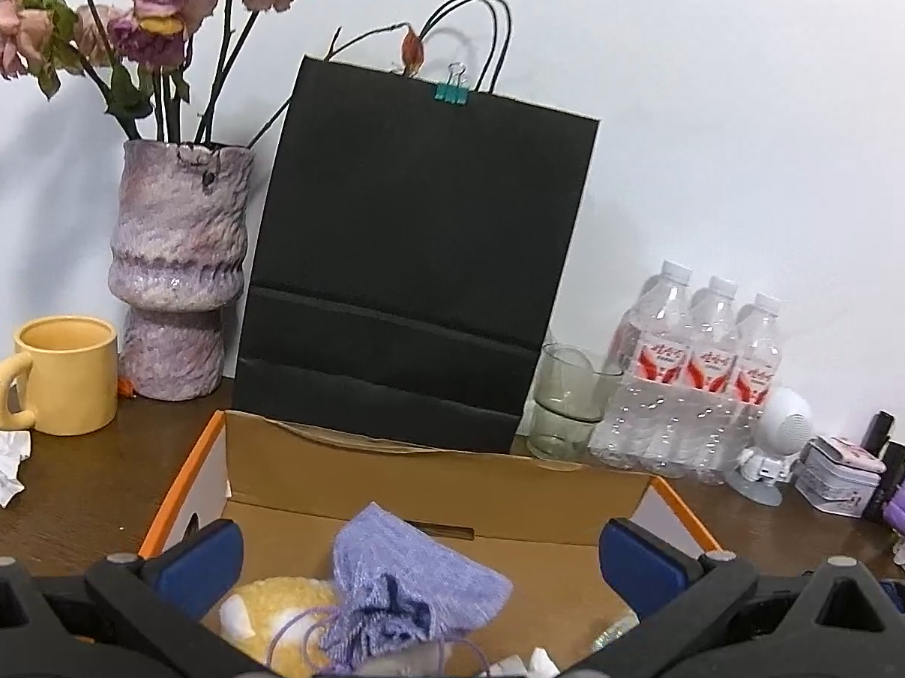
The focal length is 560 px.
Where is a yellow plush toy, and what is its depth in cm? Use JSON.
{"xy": [274, 607], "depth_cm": 22.6}
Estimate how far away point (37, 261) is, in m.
0.55
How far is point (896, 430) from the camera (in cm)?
62.0
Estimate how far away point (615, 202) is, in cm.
53.1
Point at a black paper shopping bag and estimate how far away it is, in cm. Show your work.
Position in the image: (417, 258)
Endpoints: (260, 229), (556, 295)
Span in the image = √((556 − 260)² + (295 − 229)²) = 303 px
Actual span ≈ 24.9 cm
Distance = focal length × actual span / span in the image = 560 × 24.9 / 303 = 46.0 cm
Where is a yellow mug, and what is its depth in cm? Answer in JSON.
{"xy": [65, 375], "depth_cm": 37.8}
